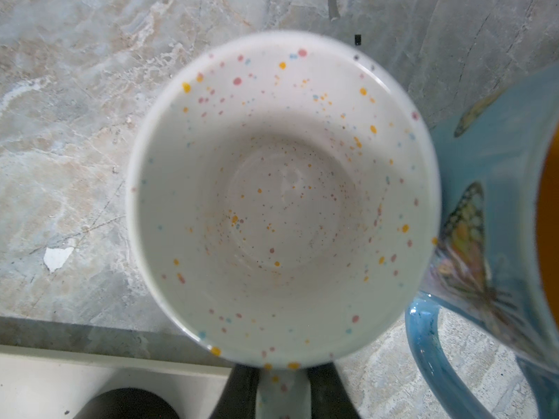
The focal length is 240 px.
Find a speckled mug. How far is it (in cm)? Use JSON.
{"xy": [284, 194], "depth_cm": 13.7}
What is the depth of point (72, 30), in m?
0.16
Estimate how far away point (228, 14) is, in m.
0.16
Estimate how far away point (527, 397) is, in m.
0.17
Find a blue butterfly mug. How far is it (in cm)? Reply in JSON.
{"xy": [481, 280], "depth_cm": 6.1}
